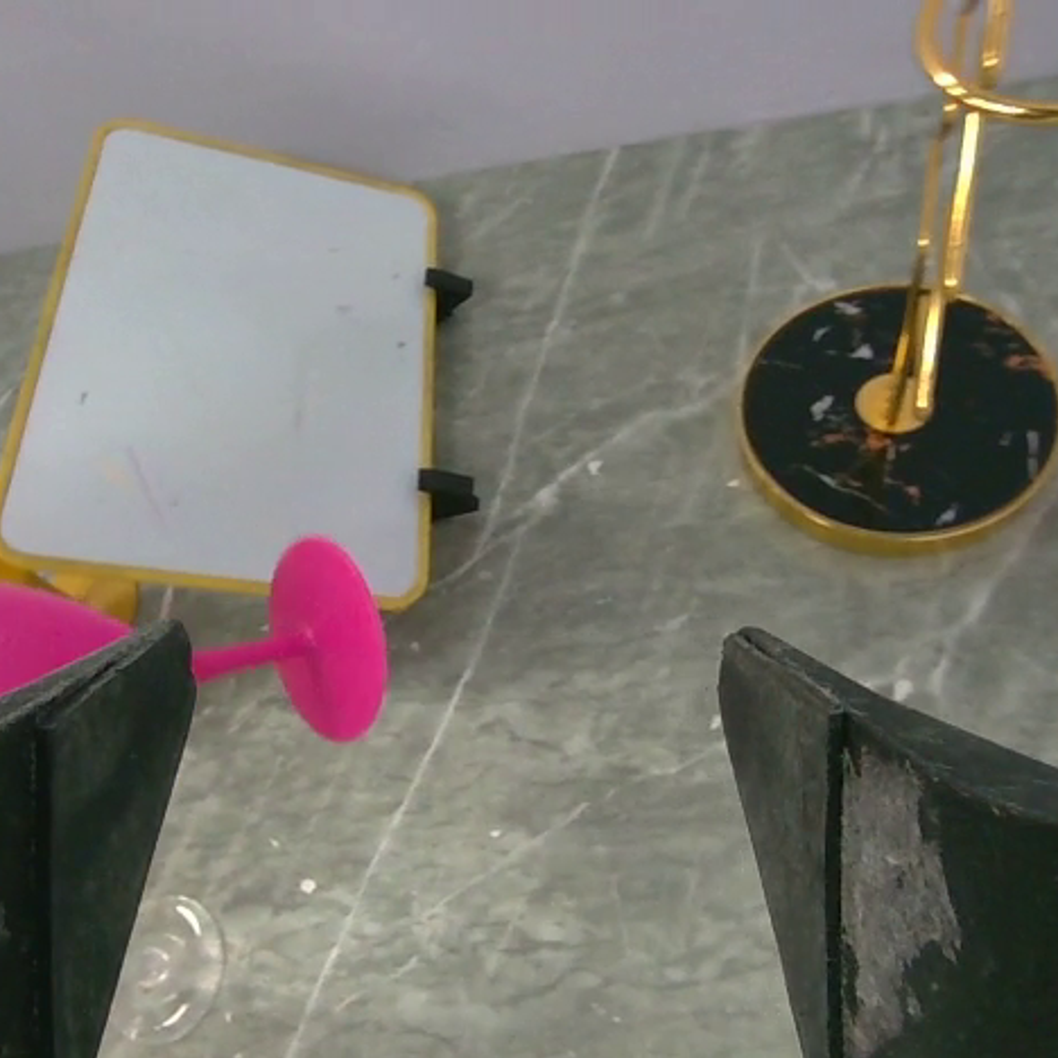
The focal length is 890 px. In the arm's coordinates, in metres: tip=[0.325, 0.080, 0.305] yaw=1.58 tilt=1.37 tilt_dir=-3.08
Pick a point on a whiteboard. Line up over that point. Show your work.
Whiteboard: at (224, 405)
Where the gripper would land: (654, 865)
Offset right in the image ≈ -0.199 m
Offset up in the image ≈ 0.227 m
Image right, in the arm's axes = (cos(yaw), sin(yaw)) = (cos(1.58), sin(1.58)) = (-0.009, 1.000)
Image up, in the arm's axes = (-sin(yaw), cos(yaw)) = (-1.000, -0.009)
Move = offset right * image right + offset up * image up = -0.199 * (-0.009, 1.000) + 0.227 * (-1.000, -0.009) = (-0.225, -0.201) m
Target = tip + move = (0.325, 0.080) + (-0.225, -0.201) = (0.100, -0.121) m
Distance to move = sqrt((-0.225)^2 + (-0.201)^2) = 0.302 m
Lined up before moving (within 0.02 m)? 0.302 >= 0.02, so no
